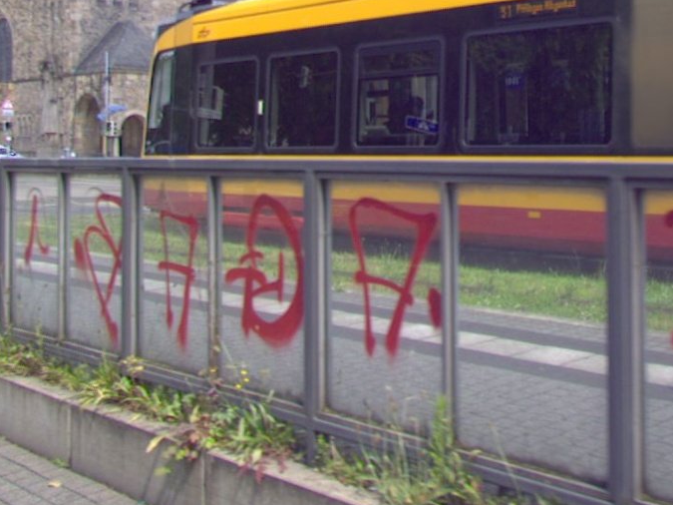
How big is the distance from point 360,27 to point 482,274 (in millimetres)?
3495

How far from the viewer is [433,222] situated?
10994 mm

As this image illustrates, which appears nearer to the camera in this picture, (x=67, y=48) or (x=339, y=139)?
(x=339, y=139)

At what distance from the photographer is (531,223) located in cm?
989

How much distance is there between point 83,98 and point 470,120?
69444mm

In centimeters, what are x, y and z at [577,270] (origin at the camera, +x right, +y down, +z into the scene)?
(240, 20, 980)

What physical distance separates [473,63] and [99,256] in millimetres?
5290

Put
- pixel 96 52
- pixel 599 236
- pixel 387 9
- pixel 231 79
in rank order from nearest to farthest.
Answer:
pixel 599 236, pixel 387 9, pixel 231 79, pixel 96 52

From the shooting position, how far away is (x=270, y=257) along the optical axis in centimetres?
1236

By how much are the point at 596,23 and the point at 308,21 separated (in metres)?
4.46

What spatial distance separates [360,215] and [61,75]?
71.2 metres

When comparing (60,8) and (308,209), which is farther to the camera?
(60,8)

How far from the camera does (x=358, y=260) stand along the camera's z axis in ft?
38.6

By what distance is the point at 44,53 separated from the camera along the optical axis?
8033cm

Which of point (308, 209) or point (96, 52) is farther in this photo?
point (96, 52)

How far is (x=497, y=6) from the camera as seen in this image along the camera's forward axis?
10.1 m

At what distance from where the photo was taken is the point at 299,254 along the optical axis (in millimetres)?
12323

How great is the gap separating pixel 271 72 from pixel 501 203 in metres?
4.19

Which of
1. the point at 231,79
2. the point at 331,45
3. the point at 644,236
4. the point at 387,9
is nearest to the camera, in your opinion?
the point at 644,236

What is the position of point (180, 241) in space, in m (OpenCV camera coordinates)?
(-2.09, -0.17, 14.28)

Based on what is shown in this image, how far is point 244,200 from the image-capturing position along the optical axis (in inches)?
543

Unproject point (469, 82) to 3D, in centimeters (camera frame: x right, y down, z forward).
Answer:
(140, -174, 1042)

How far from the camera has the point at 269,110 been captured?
13084 millimetres
